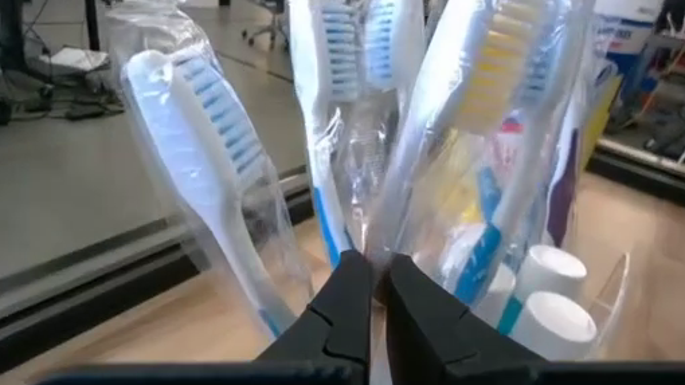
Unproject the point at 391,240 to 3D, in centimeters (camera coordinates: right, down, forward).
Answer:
(1.3, 1.3, 11.3)

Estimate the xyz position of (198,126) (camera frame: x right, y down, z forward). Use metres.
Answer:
(-0.035, -0.016, 0.105)

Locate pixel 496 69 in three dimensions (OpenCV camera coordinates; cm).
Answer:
(4.2, -3.3, 11.8)

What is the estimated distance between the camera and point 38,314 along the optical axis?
0.23 metres

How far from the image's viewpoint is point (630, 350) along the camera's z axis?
11.32 inches

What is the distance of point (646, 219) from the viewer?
0.46 metres

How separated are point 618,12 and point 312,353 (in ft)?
0.91

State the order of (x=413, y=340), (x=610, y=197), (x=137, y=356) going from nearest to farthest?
(x=413, y=340) → (x=137, y=356) → (x=610, y=197)

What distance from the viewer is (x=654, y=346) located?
0.29 m

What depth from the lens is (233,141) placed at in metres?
0.11

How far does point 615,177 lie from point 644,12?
315 millimetres

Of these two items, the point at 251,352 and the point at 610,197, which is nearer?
the point at 251,352

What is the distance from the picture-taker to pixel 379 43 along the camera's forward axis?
0.13 metres

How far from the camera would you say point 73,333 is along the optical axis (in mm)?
238

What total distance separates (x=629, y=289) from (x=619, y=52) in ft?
0.64

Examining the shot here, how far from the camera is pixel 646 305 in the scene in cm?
33.5

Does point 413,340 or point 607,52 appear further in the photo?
point 607,52

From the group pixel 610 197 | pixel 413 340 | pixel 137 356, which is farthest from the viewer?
pixel 610 197

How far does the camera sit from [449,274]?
0.12 metres

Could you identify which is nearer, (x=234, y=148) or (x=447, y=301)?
(x=447, y=301)

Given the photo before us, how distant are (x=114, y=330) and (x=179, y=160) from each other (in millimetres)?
188

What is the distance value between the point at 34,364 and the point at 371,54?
0.751 feet

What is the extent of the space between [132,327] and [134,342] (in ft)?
0.04
